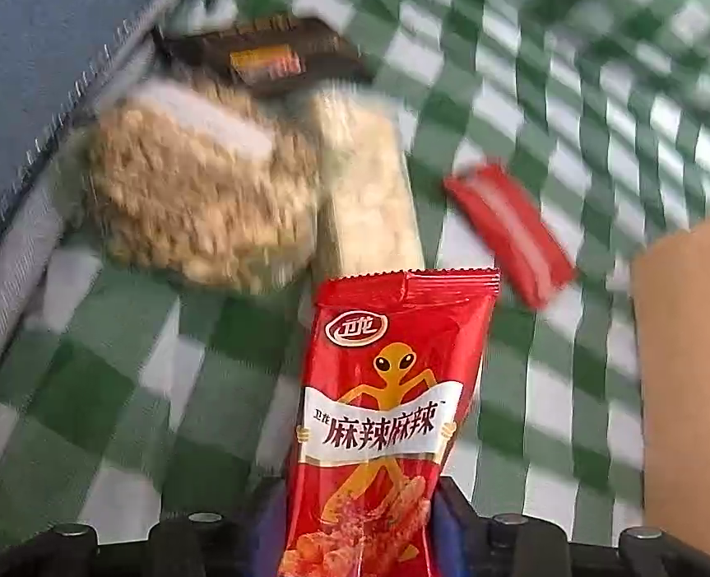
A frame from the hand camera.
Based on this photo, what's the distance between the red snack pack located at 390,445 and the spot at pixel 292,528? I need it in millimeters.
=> 32 mm
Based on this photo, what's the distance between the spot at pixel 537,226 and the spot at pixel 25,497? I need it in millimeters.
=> 281 mm
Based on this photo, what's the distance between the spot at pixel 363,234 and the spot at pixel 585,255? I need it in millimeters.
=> 180 mm
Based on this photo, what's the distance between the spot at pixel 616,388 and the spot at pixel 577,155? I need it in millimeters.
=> 169 mm
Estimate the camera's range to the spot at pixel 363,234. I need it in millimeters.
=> 241 mm
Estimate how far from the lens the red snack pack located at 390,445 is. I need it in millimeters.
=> 147 mm
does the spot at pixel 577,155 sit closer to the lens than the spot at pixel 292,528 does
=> no
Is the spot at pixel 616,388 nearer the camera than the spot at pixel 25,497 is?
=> no
